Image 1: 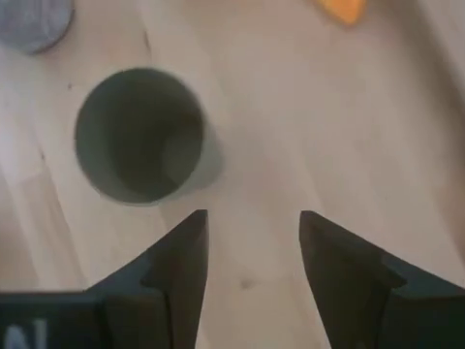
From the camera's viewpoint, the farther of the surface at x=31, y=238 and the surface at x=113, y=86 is the surface at x=31, y=238.
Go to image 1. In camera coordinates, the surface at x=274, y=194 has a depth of 28.7 cm.
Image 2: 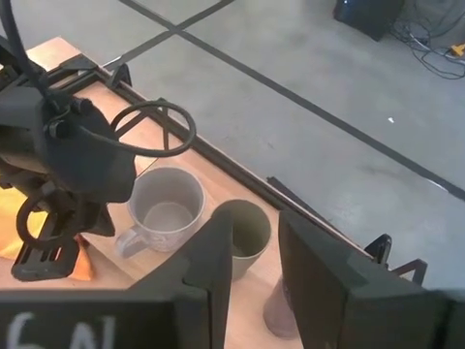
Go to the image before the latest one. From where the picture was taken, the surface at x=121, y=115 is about 20.2 cm away.
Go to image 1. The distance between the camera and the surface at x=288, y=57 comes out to 29.3 cm.
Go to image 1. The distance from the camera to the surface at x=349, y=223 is 27.9 cm.
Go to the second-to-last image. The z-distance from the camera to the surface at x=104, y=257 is 29.5 cm.
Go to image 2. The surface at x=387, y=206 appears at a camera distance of 172.0 cm.
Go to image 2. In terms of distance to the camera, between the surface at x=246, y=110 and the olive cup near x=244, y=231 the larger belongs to the surface at x=246, y=110.
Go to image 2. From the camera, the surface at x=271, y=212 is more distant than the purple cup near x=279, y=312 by 17.5 cm.
